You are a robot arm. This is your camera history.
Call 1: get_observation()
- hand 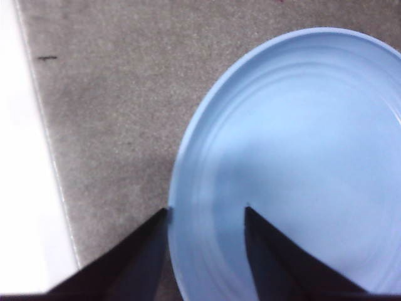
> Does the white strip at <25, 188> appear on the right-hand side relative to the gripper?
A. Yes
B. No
B
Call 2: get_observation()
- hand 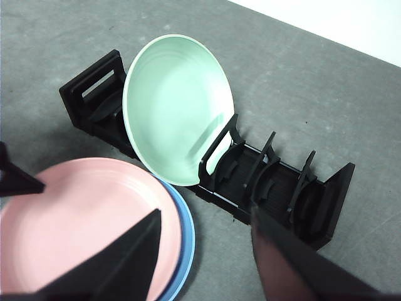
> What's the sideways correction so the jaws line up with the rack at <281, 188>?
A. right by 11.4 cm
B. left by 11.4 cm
A
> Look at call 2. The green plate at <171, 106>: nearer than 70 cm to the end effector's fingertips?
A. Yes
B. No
A
